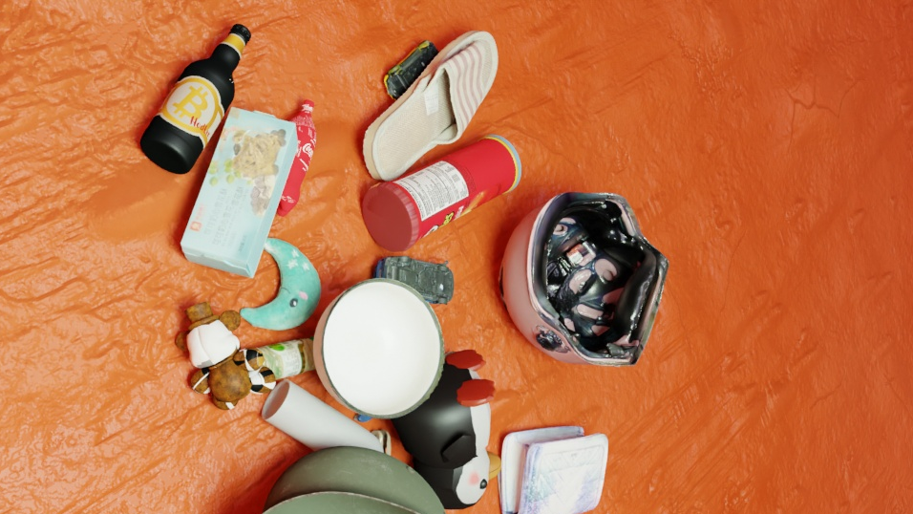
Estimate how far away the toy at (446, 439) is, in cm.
106.3
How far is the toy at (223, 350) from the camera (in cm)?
92.1
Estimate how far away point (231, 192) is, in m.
0.914
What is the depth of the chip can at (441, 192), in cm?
111.1
